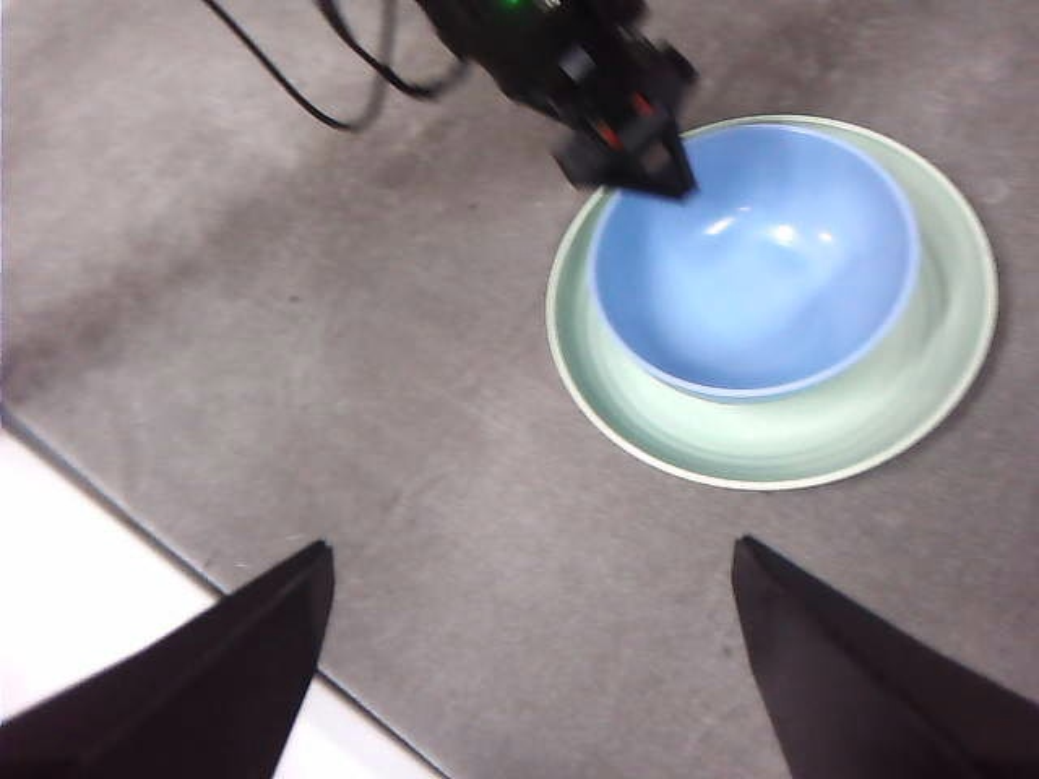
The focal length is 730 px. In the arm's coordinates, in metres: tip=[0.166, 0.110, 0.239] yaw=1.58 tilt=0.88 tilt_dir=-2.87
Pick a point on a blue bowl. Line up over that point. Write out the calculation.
Blue bowl: pixel (749, 288)
Going straight down, the gripper lands at: (682, 684)
Error right in the picture ≈ 0.049 m
Error up in the picture ≈ 0.187 m
Picture right, in the arm's axes = (cos(yaw), sin(yaw)) = (cos(1.58), sin(1.58)) = (-0.009, 1.000)
Picture up, in the arm's axes = (-sin(yaw), cos(yaw)) = (-1.000, -0.009)
Move = error right × picture right + error up × picture up = 0.049 × (-0.009, 1.000) + 0.187 × (-1.000, -0.009) = (-0.187, 0.047) m
New position = tip + move = (0.166, 0.110) + (-0.187, 0.047) = (-0.021, 0.157) m
Distance to move = √((-0.187)² + 0.047²) = 0.193 m
Lined up already (within 0.02 m)? 0.193 ≥ 0.02, so no
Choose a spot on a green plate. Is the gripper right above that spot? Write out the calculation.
Green plate: pixel (823, 434)
Going straight down, the gripper lands at: (682, 684)
Error right in the picture ≈ 0.072 m
Error up in the picture ≈ 0.104 m
Picture right, in the arm's axes = (cos(yaw), sin(yaw)) = (cos(1.58), sin(1.58)) = (-0.009, 1.000)
Picture up, in the arm's axes = (-sin(yaw), cos(yaw)) = (-1.000, -0.009)
Move = error right × picture right + error up × picture up = 0.072 × (-0.009, 1.000) + 0.104 × (-1.000, -0.009) = (-0.105, 0.071) m
New position = tip + move = (0.166, 0.110) + (-0.105, 0.071) = (0.061, 0.181) m
Distance to move = √((-0.105)² + 0.071²) = 0.127 m
Lined up (within 0.02 m)? 0.127 ≥ 0.02, so no
